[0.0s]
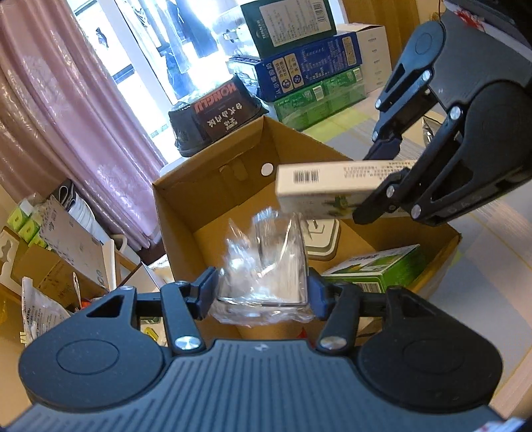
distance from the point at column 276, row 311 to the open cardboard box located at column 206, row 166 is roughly 0.28 meters
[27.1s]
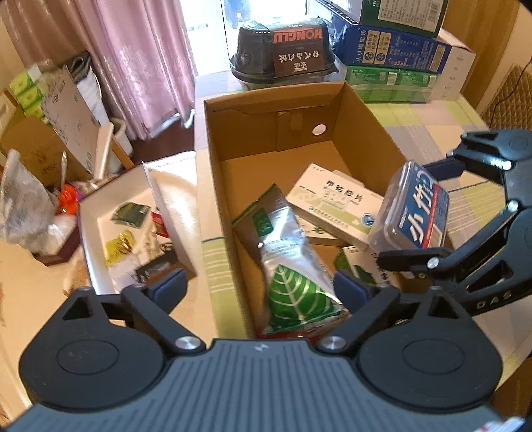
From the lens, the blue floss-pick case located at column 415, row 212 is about 0.15 meters away.
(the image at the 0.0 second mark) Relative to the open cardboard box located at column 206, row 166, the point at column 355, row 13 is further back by 0.21 meters.
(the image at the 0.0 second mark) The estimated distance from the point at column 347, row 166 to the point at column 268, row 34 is 0.37 meters.
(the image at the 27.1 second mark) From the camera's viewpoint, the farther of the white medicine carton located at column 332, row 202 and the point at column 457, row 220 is the point at column 457, row 220.
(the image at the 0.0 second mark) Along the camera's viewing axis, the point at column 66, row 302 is 0.70 meters out.
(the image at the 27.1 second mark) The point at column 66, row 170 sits 0.68 meters from the camera.
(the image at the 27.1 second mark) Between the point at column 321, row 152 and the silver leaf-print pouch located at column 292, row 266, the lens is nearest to the silver leaf-print pouch located at column 292, row 266.
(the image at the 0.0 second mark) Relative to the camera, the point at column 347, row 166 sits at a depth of 0.16 meters.
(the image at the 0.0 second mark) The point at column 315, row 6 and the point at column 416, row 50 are 0.40 meters apart.
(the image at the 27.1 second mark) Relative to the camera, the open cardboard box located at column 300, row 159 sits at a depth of 0.39 meters.
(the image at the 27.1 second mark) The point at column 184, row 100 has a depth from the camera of 1.38 meters.
